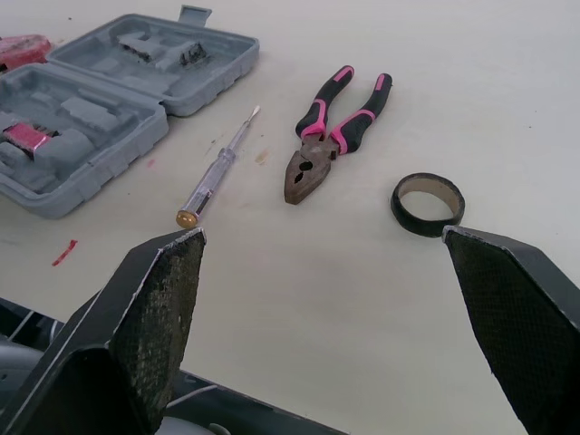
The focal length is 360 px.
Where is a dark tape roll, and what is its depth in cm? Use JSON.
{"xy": [430, 183], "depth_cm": 22.1}
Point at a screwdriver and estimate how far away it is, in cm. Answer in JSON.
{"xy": [188, 215], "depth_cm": 21.7}
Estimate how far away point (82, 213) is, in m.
0.234
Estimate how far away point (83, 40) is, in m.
0.373
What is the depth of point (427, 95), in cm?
28.2
